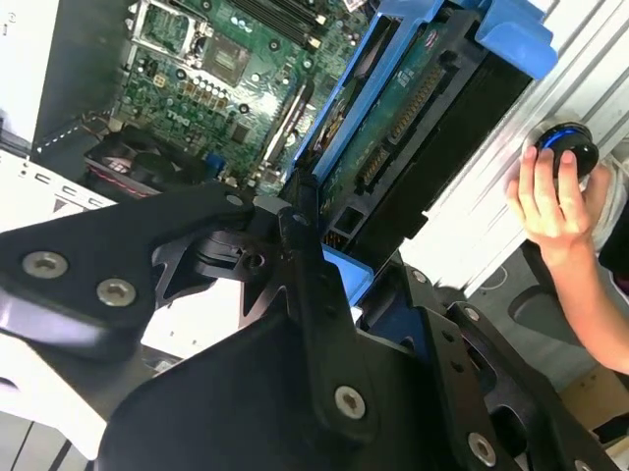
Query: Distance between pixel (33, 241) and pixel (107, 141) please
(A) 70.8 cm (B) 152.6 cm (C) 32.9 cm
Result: C
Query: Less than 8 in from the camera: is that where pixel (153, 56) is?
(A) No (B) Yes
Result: A
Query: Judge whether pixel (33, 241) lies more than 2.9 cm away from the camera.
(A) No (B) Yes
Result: B
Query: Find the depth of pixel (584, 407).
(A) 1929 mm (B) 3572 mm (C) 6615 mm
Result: A
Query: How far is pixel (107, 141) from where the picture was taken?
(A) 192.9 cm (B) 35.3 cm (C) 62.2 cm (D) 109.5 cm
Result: B
